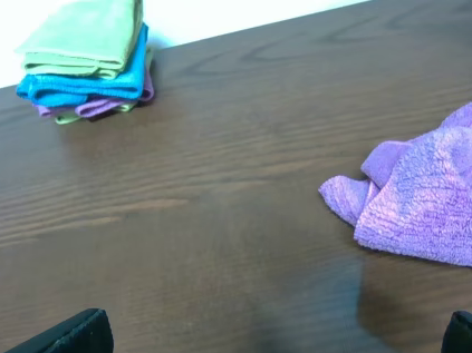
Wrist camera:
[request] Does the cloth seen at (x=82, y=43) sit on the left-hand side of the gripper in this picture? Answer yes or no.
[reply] Yes
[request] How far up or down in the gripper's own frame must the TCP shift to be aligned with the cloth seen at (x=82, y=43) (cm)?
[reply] up: 5.4
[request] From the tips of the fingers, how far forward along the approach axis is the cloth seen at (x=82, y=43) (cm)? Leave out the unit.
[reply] 34.7
